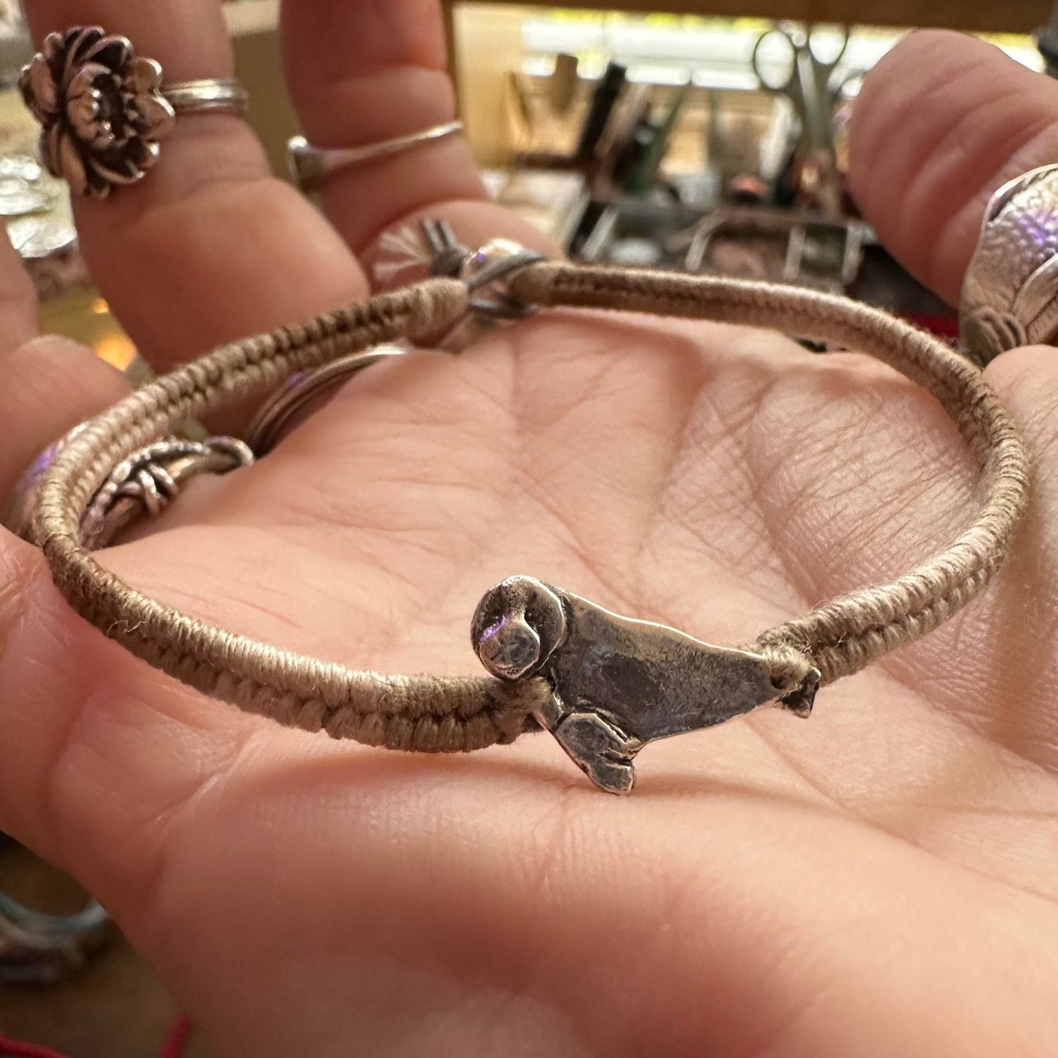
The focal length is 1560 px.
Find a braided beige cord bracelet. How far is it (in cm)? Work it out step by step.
Pixel: (535, 618)
Edge pixels: (54, 566), (1017, 522)
Apparent size = sqrt((1017 - 54)^2 + (566 - 522)^2) = 964 px
Real size: about 6.1 cm
Distance = focal length * real size / apparent size = 1560 * 6.1 / 964 = 9.9 cm
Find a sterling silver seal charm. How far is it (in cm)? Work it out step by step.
Pixel: (617, 675)
Edge pixels: (471, 630), (807, 713)
Apparent size = sqrt((807 - 471)^2 + (713 - 630)^2) = 346 px
Real size: about 2.1 cm
Distance = focal length * real size / apparent size = 1560 * 2.1 / 346 = 9.5 cm
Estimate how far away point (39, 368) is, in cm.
12.7
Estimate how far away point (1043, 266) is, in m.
0.123
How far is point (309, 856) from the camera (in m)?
0.093
